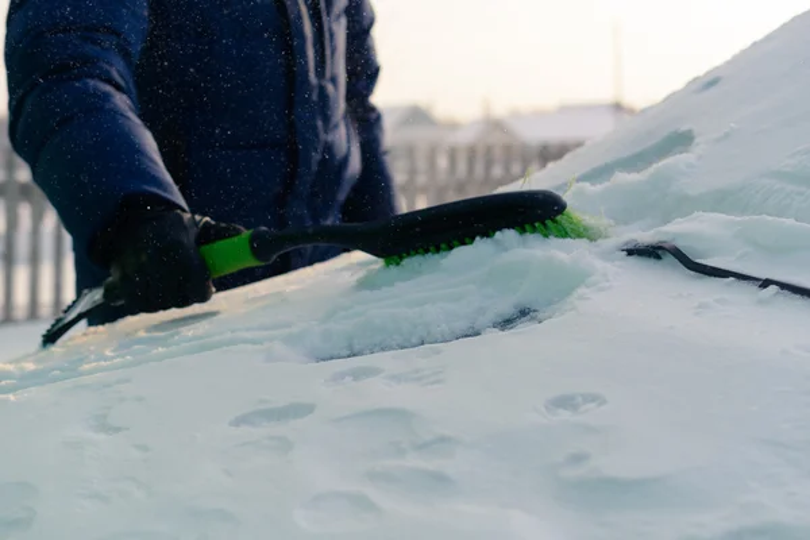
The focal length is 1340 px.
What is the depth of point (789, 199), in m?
1.168
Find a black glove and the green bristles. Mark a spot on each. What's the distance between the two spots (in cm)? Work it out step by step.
Black glove: pixel (158, 255), depth ≈ 126.9 cm
Green bristles: pixel (546, 230), depth ≈ 120.0 cm
Offset across the image ≈ 36.0 cm
Depth offset = 126.9 − 120.0 = 6.9 cm
Straight-line distance = √(offset across the image² + depth offset²) = √(36.0² + 6.9²) = 36.7 cm
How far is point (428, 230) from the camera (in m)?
1.214
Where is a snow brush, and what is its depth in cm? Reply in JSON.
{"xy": [370, 239], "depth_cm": 123.5}
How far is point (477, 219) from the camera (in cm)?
120.4
